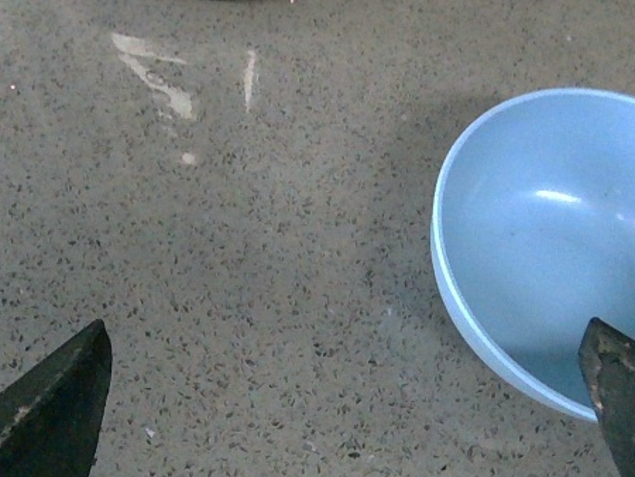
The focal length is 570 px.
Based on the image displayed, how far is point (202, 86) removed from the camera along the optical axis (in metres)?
0.29

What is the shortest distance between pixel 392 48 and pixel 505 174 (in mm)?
108

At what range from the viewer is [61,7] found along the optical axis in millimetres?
311

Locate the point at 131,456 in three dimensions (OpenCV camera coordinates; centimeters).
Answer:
(-7.0, 8.2, 21.0)

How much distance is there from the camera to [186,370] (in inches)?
8.91

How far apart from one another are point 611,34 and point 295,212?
0.728 ft

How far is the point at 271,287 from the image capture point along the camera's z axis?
9.65 inches

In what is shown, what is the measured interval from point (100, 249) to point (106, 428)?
0.08 m

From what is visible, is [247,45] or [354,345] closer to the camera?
[354,345]

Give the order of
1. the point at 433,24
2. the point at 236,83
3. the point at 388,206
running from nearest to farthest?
1. the point at 388,206
2. the point at 236,83
3. the point at 433,24

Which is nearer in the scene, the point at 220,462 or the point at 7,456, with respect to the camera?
the point at 7,456

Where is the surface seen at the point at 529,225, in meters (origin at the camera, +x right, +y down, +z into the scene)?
(0.096, -0.006, 0.261)

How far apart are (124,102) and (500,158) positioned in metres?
0.18

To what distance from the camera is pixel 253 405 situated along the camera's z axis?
22.2cm

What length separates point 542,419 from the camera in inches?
9.05

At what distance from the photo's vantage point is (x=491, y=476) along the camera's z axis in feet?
0.72

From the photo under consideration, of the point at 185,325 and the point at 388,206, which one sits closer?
the point at 185,325

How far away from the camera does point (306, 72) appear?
302 mm

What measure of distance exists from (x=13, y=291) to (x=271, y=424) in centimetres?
12.4

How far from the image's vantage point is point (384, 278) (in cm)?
25.1

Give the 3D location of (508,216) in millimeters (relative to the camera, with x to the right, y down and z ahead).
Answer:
(87, -10, 260)

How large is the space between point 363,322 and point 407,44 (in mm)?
166

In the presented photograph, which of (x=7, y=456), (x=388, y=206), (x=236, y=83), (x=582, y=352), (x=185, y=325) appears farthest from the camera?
(x=236, y=83)
